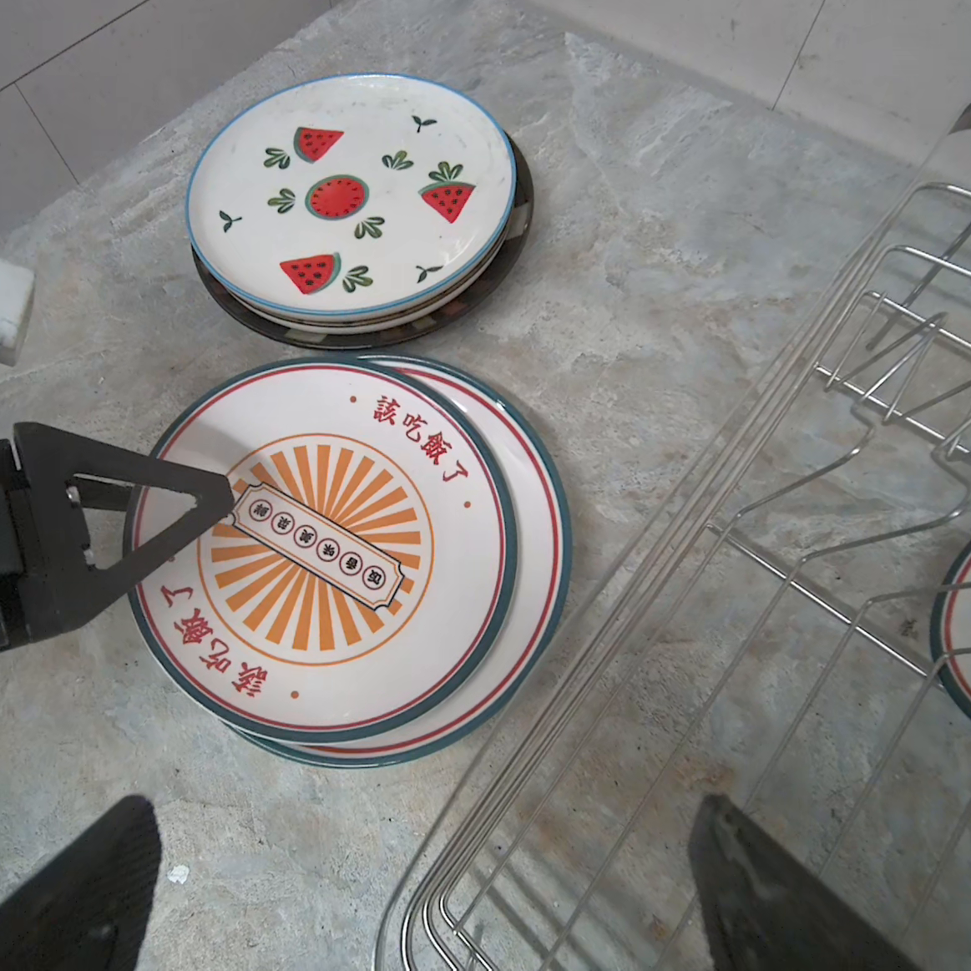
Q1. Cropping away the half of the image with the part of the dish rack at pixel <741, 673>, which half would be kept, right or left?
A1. left

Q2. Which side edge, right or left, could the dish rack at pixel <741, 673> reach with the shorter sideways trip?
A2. right

